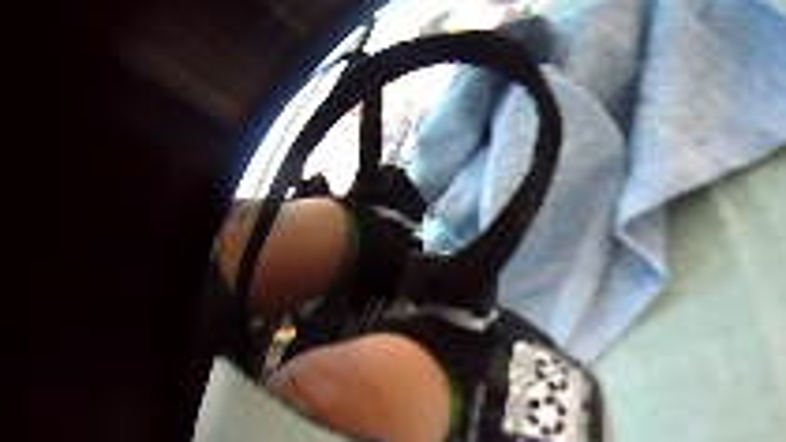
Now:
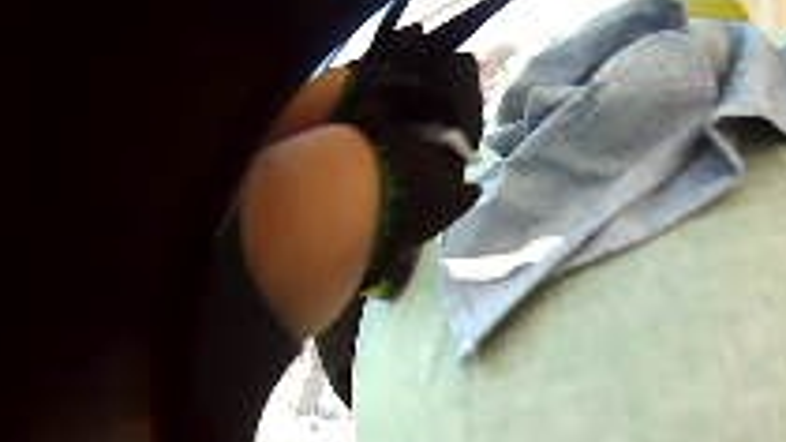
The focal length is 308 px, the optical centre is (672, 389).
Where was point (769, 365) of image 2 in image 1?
out of view
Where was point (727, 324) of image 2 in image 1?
[669, 427]
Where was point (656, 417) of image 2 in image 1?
out of view
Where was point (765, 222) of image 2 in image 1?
[695, 317]
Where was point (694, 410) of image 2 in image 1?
out of view
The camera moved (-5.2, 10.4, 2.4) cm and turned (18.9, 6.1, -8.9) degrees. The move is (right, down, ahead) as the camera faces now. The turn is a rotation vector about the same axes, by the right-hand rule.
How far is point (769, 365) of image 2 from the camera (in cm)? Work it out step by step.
Same point in image 1: out of view, so can't triangulate
Estimated depth: about 12.5 cm
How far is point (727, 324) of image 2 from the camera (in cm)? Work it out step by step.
Same point in image 1: (669, 427)
Lens distortion: small
Without the rotation = (669, 427) rotated by (-18.9, -6.1, 8.9) degrees = (619, 535)
Parallax in y = 535 - 324 = 211 px
Pixels from centre = 535 - 389 = 146 px
Depth = (focal length * move down - pixels from centre * move ahead) / parallax = (308 * 10.4 - 146 * 2.4) / 211 = (3203.2 - 350.4) / 211 = 2852.8 / 211 = 13.5 cm
